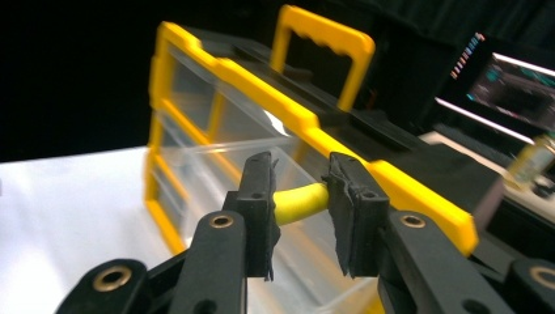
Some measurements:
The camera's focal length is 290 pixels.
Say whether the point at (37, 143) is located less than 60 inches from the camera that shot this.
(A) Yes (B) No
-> (A) Yes
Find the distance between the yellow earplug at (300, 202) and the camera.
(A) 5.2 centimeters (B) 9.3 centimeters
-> (B) 9.3 centimeters
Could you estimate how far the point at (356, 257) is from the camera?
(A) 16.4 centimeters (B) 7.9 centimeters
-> (B) 7.9 centimeters
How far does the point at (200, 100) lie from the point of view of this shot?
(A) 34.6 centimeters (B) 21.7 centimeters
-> (A) 34.6 centimeters
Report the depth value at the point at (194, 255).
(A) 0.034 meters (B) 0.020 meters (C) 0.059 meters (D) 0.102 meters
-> (C) 0.059 meters
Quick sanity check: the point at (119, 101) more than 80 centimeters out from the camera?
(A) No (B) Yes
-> (B) Yes
